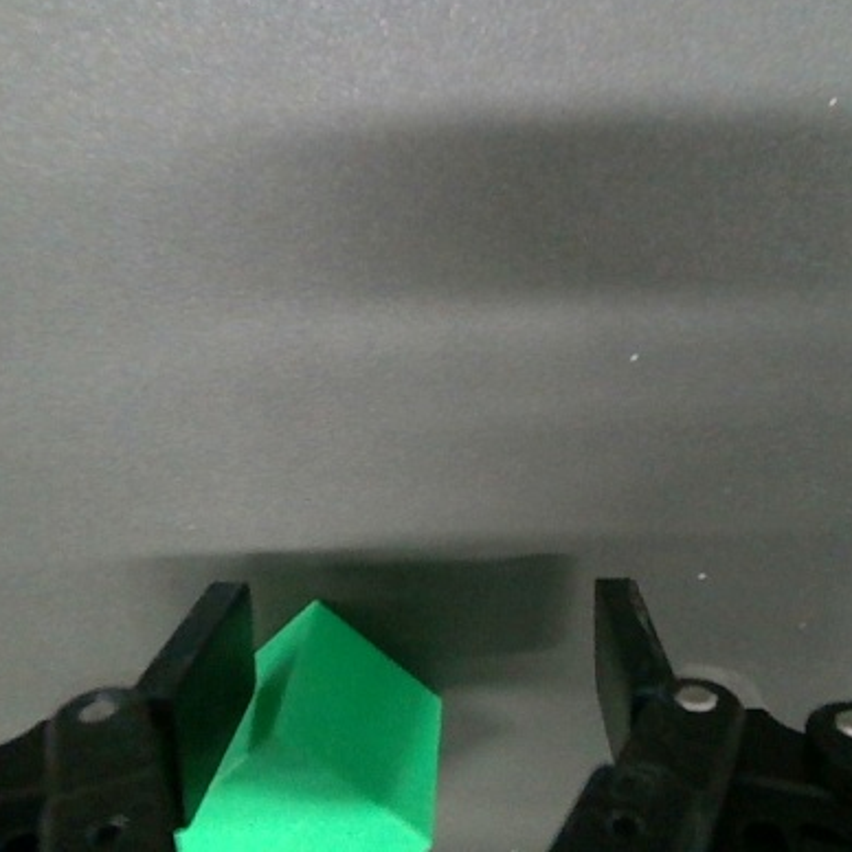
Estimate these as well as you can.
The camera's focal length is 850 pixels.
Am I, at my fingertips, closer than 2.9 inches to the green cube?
yes
